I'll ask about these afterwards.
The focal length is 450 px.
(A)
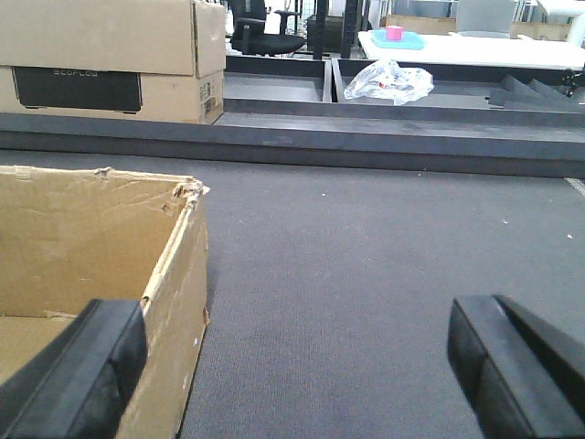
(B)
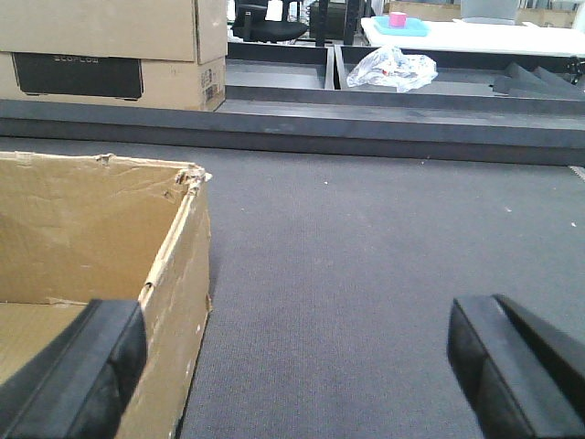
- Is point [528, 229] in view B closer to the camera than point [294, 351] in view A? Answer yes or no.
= no
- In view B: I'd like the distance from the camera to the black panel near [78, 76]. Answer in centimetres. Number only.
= 85.2
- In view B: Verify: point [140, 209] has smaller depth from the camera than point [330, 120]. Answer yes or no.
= yes
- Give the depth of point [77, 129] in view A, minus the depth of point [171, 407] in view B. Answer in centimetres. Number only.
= 45.4
